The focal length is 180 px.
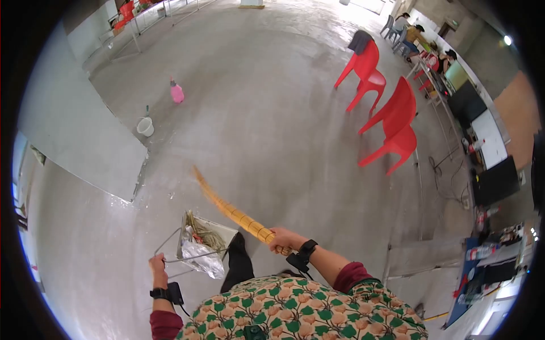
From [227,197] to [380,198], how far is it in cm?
129.6

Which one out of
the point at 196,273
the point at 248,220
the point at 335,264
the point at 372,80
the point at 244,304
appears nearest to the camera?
the point at 244,304

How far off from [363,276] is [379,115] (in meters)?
1.401

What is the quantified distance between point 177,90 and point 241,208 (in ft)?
4.267

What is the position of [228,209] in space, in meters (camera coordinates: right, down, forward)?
(-0.205, 0.148, 0.678)

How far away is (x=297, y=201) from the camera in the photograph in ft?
4.218

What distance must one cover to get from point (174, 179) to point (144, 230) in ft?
1.751

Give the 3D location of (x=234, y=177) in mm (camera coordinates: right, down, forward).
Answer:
(-329, 33, 1251)

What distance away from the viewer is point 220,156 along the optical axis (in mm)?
1304

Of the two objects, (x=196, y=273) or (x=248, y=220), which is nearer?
(x=248, y=220)

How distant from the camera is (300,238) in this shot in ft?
1.510

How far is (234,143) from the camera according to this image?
1.360m

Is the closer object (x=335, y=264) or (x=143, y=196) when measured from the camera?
(x=335, y=264)

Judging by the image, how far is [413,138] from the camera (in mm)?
1102

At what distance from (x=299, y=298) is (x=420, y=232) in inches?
72.77

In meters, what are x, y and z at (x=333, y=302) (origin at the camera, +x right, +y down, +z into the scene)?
(0.076, 0.182, 0.188)

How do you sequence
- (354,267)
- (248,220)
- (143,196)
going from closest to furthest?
1. (354,267)
2. (248,220)
3. (143,196)

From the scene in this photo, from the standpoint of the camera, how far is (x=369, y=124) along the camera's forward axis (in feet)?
4.624

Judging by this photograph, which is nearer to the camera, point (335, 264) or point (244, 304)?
point (244, 304)

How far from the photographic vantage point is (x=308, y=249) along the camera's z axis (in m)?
0.417

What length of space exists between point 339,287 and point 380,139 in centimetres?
163.8

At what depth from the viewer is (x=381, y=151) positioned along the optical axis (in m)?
1.209

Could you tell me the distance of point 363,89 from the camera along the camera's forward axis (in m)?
1.442
